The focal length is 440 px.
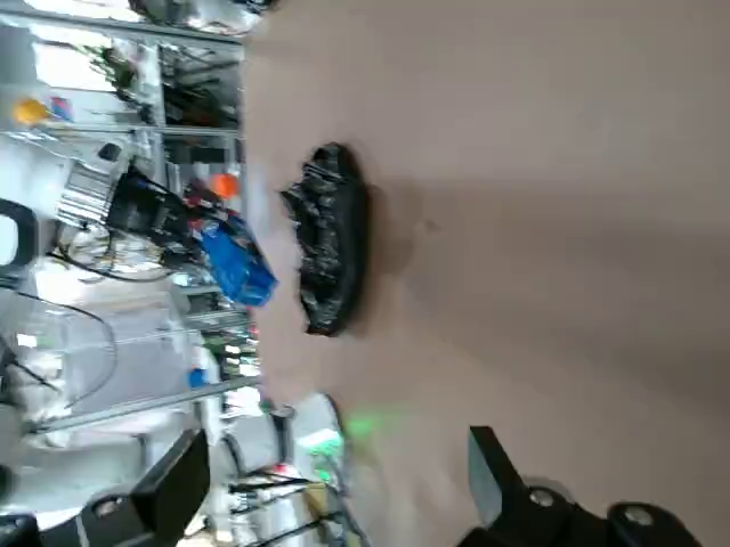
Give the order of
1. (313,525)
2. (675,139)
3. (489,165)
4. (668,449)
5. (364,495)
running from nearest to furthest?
(675,139), (668,449), (489,165), (364,495), (313,525)

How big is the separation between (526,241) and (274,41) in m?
0.955

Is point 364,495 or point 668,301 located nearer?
point 668,301

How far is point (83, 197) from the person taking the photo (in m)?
0.511

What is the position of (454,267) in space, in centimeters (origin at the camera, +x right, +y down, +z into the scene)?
(12.2, -1.1, 61.2)

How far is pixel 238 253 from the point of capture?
1.658 ft

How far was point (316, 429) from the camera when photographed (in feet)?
3.301

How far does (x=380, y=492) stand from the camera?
2.899 ft

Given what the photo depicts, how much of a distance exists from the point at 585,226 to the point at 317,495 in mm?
919

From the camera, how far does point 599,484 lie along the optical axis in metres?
0.449

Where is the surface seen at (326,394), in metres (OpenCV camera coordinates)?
(-0.098, 0.293, 1.082)

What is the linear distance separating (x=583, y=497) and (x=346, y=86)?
0.744 m

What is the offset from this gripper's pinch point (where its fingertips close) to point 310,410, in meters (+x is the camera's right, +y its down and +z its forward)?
(-0.123, 0.265, 0.883)

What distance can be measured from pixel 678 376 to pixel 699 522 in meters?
0.124

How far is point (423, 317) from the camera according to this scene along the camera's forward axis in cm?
68.9

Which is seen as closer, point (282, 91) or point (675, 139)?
point (675, 139)

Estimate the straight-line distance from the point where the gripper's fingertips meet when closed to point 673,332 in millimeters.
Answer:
346

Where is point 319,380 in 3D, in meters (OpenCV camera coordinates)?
(-0.118, 0.264, 1.115)

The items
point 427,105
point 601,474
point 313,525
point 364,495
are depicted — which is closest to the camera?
point 601,474

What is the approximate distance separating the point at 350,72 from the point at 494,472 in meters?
0.819

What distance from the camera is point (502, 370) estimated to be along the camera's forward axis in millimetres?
552

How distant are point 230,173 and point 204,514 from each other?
922 mm

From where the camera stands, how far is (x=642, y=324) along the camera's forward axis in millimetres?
394

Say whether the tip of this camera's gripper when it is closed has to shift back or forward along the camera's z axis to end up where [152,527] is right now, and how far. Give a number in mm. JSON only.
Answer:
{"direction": "back", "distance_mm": 52}

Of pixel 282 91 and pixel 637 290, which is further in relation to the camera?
pixel 282 91

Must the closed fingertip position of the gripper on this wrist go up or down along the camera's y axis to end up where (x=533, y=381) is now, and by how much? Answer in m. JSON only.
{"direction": "down", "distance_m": 0.069}

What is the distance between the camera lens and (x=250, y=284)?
0.499 metres
